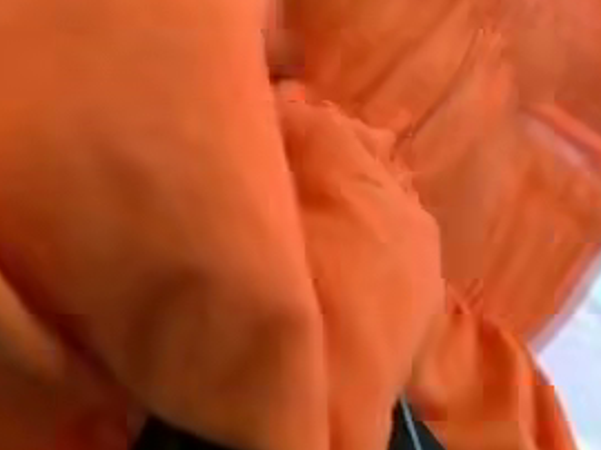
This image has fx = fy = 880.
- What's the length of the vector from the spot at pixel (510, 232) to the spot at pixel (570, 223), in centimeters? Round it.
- Around 1 centimeter, point to point.
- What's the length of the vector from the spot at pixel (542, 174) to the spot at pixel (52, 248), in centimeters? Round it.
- Around 9 centimeters, point to point.
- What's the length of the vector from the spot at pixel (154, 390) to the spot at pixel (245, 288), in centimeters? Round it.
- Around 1 centimeter, point to point.
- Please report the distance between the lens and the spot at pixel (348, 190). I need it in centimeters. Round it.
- Around 8 centimeters.
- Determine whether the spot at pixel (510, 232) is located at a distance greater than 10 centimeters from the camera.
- Yes
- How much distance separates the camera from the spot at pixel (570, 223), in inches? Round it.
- Around 5 inches.
